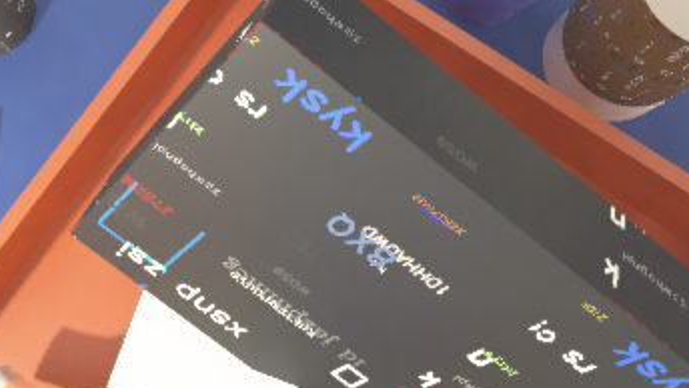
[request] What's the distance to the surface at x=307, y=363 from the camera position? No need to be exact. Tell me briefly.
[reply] Somewhere near 0.47 meters.
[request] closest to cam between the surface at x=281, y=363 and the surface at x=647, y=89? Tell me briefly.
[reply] The surface at x=281, y=363 is closer to the camera.
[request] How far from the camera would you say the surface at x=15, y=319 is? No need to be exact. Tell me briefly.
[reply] That's 0.58 meters.
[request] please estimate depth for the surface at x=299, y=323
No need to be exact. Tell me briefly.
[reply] 0.45 meters or so.
